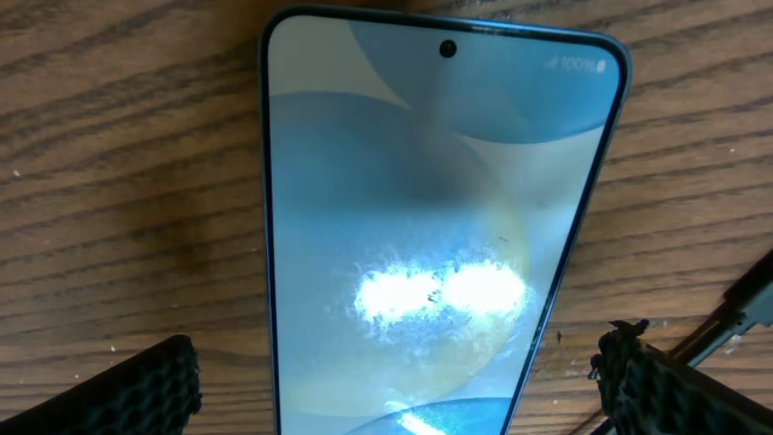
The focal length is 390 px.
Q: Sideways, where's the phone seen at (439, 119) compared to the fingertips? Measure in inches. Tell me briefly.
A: Roughly 0.5 in right for the phone.
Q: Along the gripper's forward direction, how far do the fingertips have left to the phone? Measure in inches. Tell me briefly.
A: About 0.5 in along the axis.
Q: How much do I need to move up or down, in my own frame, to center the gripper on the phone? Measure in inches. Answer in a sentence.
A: Nudge it 2.1 in up.
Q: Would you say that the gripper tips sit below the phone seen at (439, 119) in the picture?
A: Yes.
